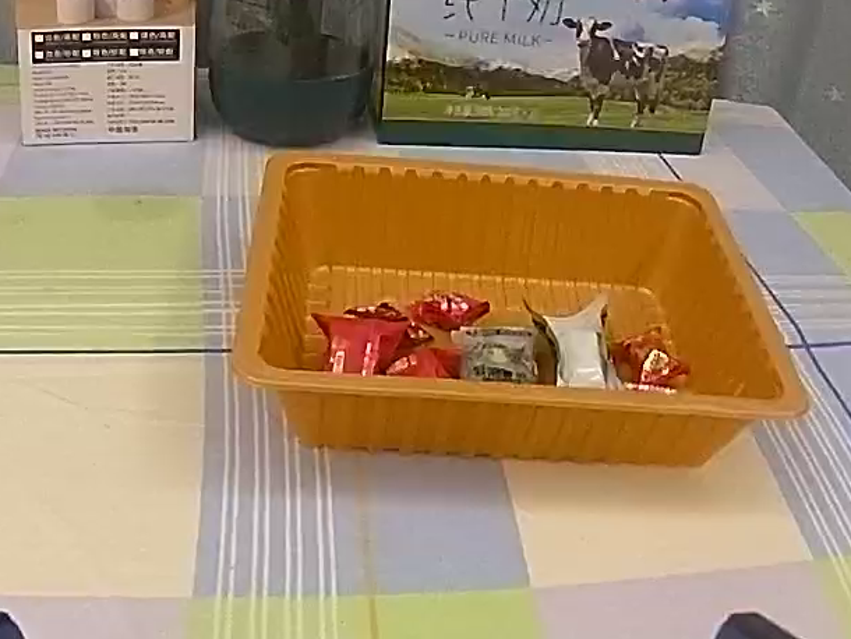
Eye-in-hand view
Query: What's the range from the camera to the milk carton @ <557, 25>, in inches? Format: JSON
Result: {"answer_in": 29.8}
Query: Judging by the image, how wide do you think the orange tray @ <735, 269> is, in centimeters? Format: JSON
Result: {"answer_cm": 27.5}
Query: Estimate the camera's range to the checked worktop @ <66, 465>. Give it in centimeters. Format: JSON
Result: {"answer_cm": 49.1}
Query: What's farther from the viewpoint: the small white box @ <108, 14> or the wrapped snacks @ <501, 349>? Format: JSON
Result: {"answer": "small white box"}
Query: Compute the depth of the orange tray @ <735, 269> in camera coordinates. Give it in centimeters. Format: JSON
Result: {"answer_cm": 55.7}
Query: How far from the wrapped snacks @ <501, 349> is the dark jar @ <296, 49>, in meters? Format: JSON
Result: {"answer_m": 0.320}
